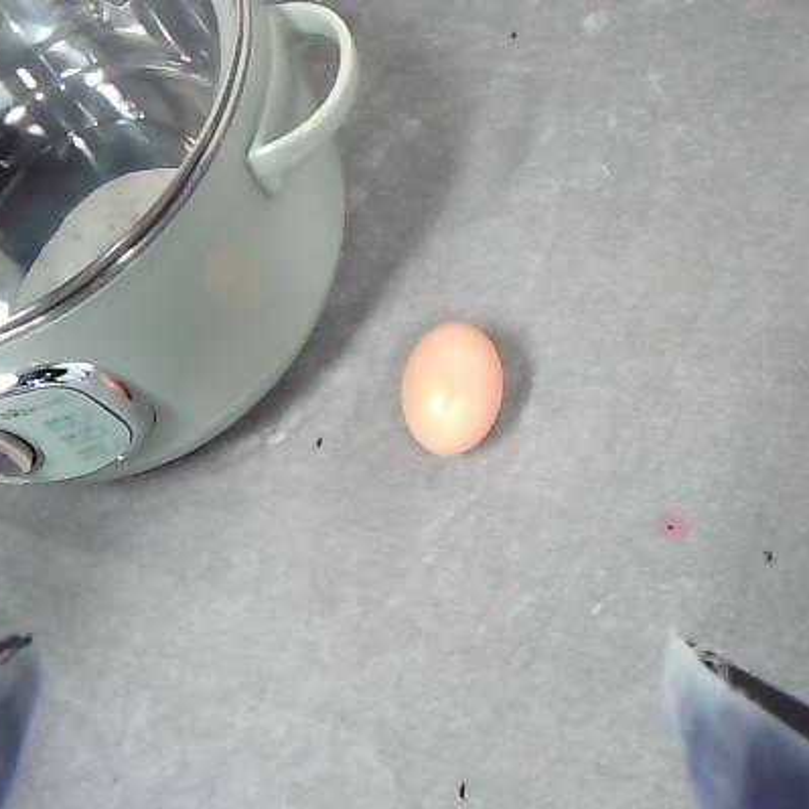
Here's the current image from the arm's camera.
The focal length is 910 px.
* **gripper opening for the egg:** 4.1 centimeters.
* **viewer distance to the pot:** 45.8 centimeters.
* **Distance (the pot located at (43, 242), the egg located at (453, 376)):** 22.9 centimeters.
